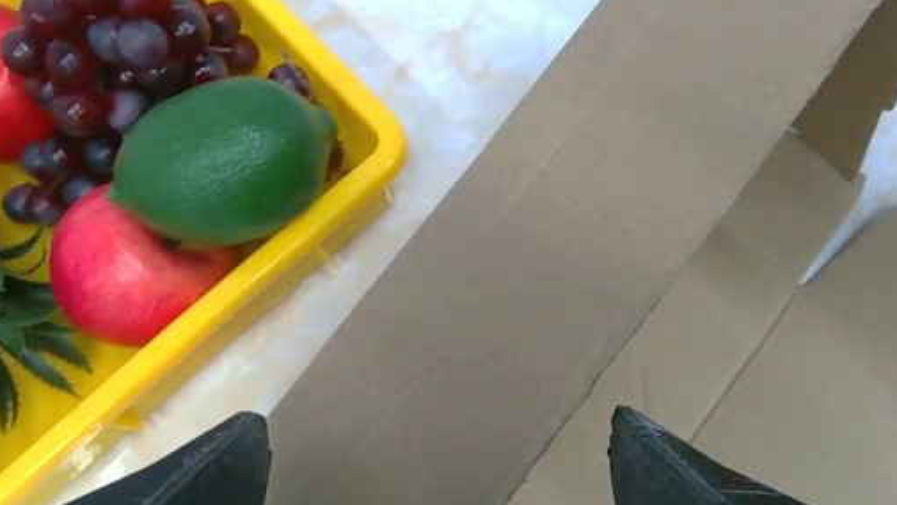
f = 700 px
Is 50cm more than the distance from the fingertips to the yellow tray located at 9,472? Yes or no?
yes
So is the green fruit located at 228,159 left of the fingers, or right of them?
left
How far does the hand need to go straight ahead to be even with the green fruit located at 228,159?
13.5cm
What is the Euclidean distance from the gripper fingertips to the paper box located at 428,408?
0.5cm
